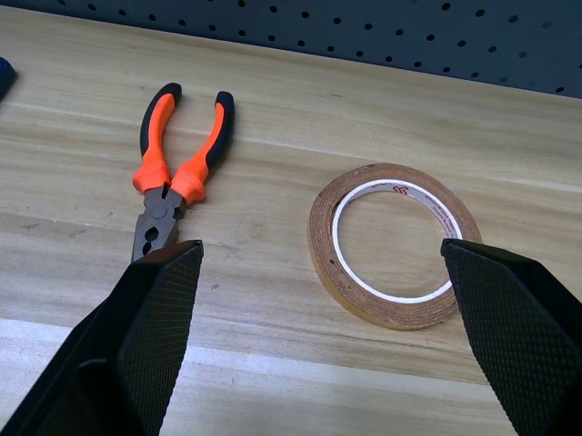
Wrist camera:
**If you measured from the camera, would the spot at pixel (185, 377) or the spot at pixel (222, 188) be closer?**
The spot at pixel (185, 377), I think.

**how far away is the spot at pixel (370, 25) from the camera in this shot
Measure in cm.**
About 27.9 cm.

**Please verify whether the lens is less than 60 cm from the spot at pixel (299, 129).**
Yes

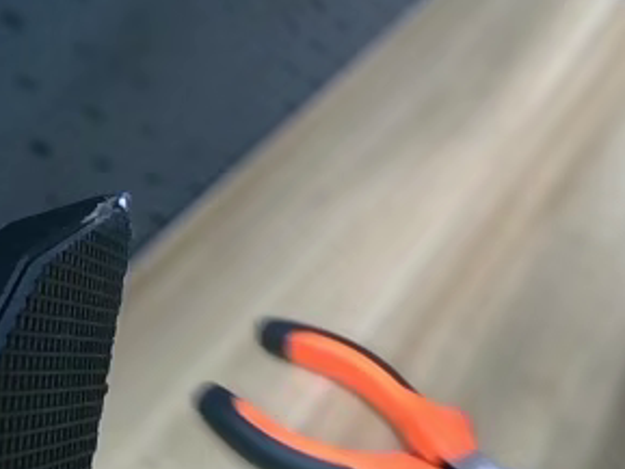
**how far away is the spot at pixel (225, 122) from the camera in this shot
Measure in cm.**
About 36.7 cm.

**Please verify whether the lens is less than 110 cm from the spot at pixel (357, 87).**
Yes

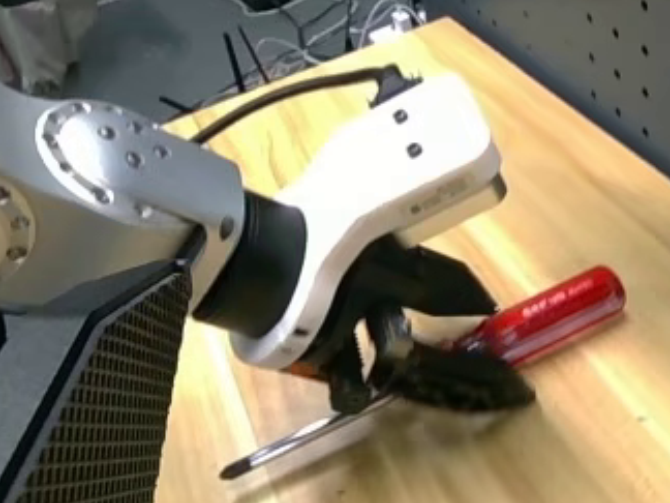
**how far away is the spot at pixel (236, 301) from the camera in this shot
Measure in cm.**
About 27.6 cm.

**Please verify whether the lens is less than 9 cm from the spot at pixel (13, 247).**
No

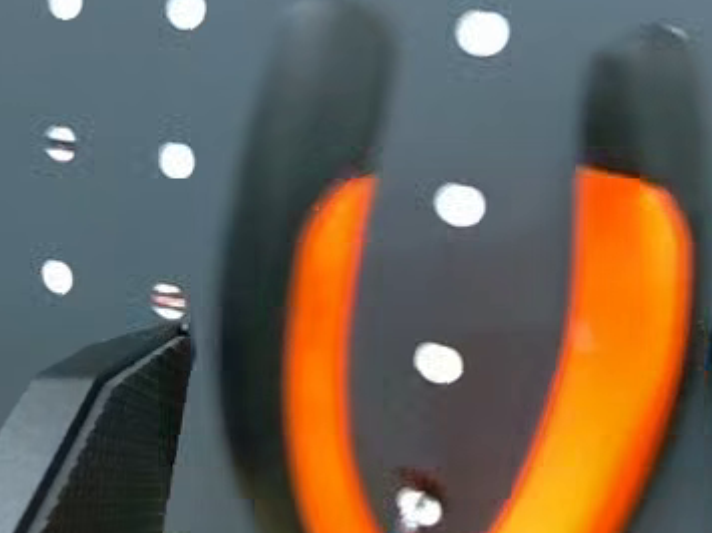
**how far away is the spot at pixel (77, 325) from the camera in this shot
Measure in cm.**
About 14.1 cm.

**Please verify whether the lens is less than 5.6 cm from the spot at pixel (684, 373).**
No

